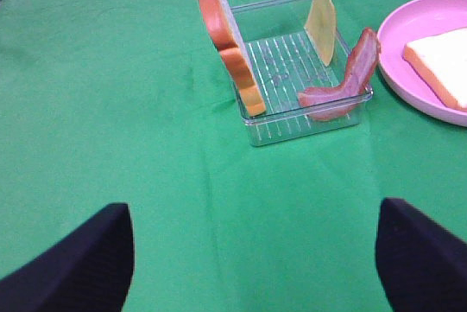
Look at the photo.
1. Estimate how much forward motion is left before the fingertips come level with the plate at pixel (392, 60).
39.4 cm
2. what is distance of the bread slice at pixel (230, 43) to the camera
39.4 cm
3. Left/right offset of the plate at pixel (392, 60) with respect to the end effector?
17.1 cm to the right
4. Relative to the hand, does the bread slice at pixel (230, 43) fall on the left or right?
Left
